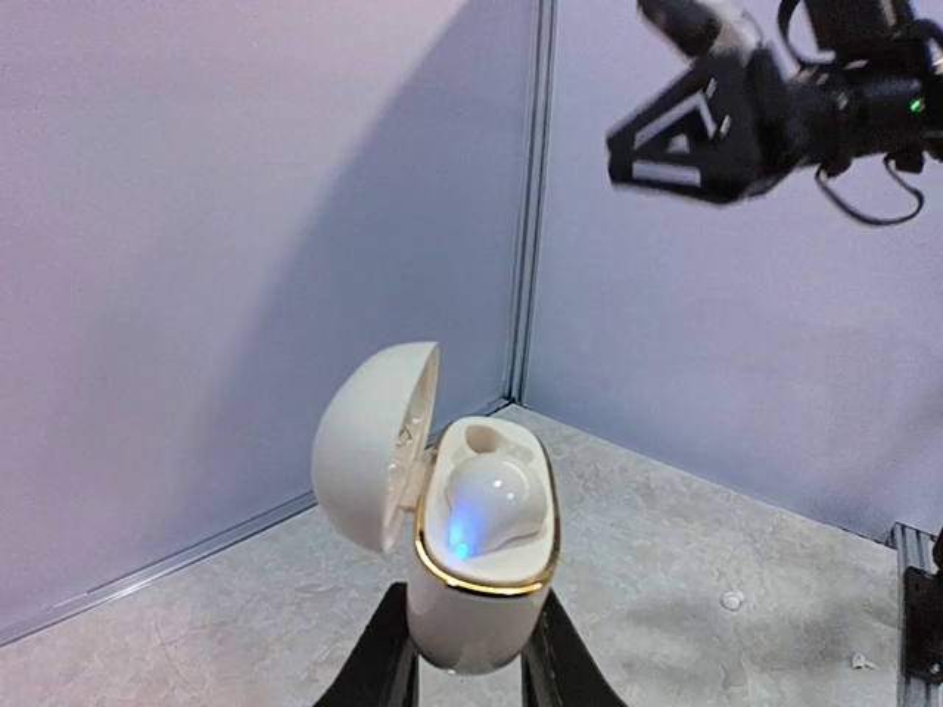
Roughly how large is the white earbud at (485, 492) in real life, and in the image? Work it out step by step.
True span ≈ 1.4 cm
Edge pixels: (471, 457), (506, 542)
Span in pixels = √((506 − 471)² + (542 − 457)²) = 92 px
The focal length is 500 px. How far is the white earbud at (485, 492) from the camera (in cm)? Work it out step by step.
Distance from the camera = focal length × true span ÷ span in pixels = 500 × 1.4 ÷ 92 = 7.6 cm
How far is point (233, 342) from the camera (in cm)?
49.7
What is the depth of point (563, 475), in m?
0.696
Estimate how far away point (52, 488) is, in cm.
36.2
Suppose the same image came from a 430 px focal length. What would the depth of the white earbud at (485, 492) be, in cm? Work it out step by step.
Distance from the camera = focal length × true span ÷ span in pixels = 430 × 1.4 ÷ 92 = 6.5 cm
